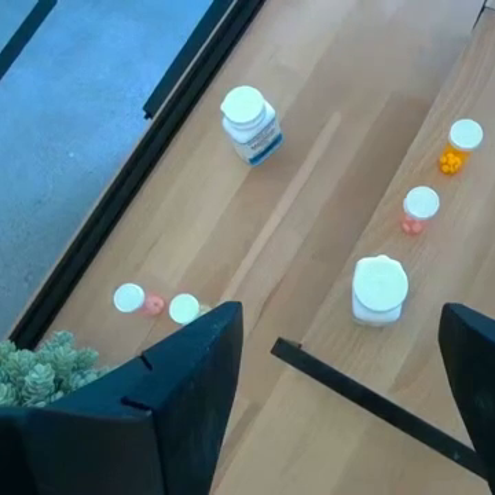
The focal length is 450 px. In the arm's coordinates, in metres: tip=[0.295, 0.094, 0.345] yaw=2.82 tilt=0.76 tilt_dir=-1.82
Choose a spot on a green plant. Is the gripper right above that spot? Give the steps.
Green plant: pixel (14, 374)
Where the gripper would land: (338, 397)
Error right in the image ~ -0.249 m
Error up in the image ~ 0.024 m
Image right, in the arm's axes = (cos(yaw), sin(yaw)) = (cos(2.82), sin(2.82)) = (-0.949, 0.316)
Image up, in the arm's axes = (-sin(yaw), cos(yaw)) = (-0.316, -0.949)
Move = error right * image right + error up * image up = -0.249 * (-0.949, 0.316) + 0.024 * (-0.316, -0.949) = (0.229, -0.101) m
New position = tip + move = (0.295, 0.094) + (0.229, -0.101) = (0.524, -0.007) m
Distance to move = sqrt(0.229**2 + (-0.101)**2) = 0.250 m
Lined up (within 0.02 m)? 0.250 >= 0.02, so no
